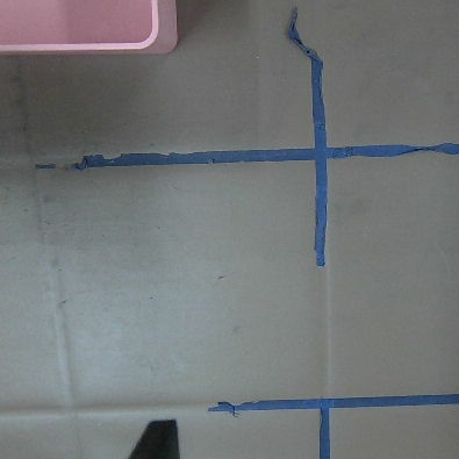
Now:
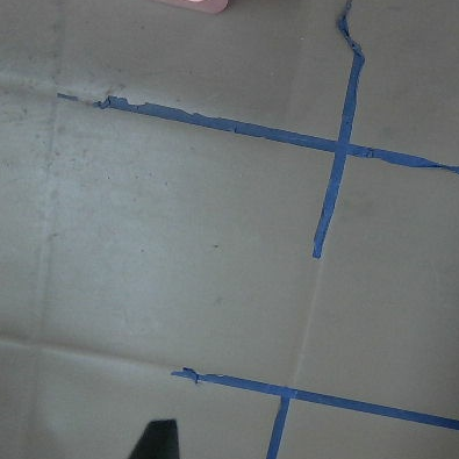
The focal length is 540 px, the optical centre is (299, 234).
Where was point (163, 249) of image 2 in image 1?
[171, 291]
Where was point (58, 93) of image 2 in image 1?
[36, 164]
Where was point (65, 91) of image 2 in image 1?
[42, 161]
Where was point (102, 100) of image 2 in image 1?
[79, 161]
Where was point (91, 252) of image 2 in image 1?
[102, 310]
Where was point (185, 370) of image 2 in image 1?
[220, 404]
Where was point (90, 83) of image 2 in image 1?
[63, 148]
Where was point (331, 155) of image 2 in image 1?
[312, 162]
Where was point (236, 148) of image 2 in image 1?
[218, 177]
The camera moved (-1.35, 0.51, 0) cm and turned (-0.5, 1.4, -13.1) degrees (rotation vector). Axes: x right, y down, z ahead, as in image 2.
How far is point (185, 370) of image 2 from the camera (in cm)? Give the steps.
Match in image 1: (220, 404)
Lens distortion: small
Without the rotation = (220, 404) rotated by (0.5, -1.4, 13.1) degrees = (171, 376)
Disparity in x = 171 − 185 = -14 px
Pixels from centre = 171 − 299 = -128 px
Depth = (focal length × move right − pixels from centre × move ahead) / disparity = (540 × (-1.35) − (-128) × 0) / (-14) = (-729 − 0) / (-14) = -729 / (-14) = 52.1 cm
